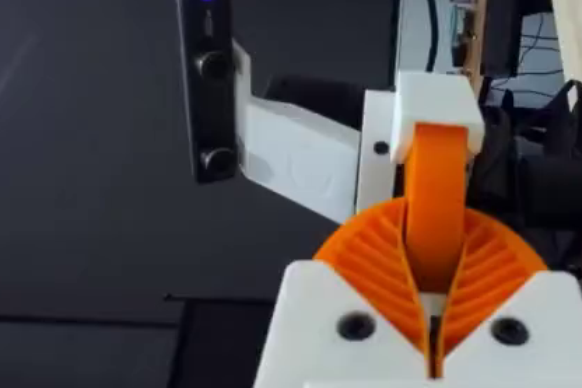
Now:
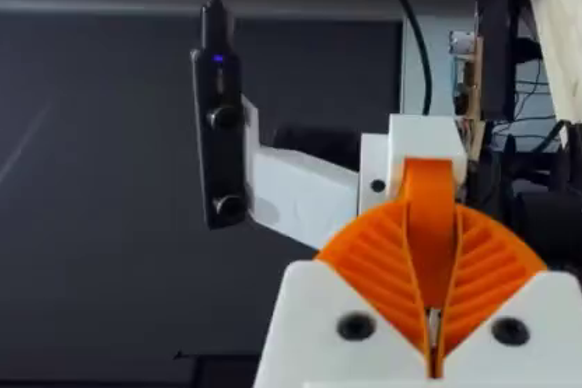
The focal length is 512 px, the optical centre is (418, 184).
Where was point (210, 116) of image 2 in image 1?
[198, 62]
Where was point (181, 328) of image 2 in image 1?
[170, 270]
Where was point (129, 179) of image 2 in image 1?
[116, 119]
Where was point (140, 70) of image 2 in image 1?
[126, 5]
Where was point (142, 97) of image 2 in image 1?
[128, 33]
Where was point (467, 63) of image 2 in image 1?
[468, 13]
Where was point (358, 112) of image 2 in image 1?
[353, 57]
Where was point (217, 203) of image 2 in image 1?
[205, 157]
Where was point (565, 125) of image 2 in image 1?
[575, 86]
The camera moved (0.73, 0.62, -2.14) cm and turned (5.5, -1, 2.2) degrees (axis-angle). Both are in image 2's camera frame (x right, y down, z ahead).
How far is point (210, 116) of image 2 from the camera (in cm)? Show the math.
Same point in image 1: (198, 62)
Lens distortion: small
Corrected for the turn = (198, 62) rotated by (-5.5, 1, -2.2) degrees = (209, 122)
Parallax in y = 122 − 116 = 6 px, too small to triangulate
Depth by eye ≈ 32.3 cm
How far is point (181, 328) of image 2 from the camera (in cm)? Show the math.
Same point in image 1: (170, 270)
Lens distortion: small
Corrected for the turn = (170, 270) rotated by (-5.5, 1, -2.2) degrees = (180, 330)
Parallax in y = 330 − 328 = 2 px, too small to triangulate
Depth by eye ≈ 216.1 cm
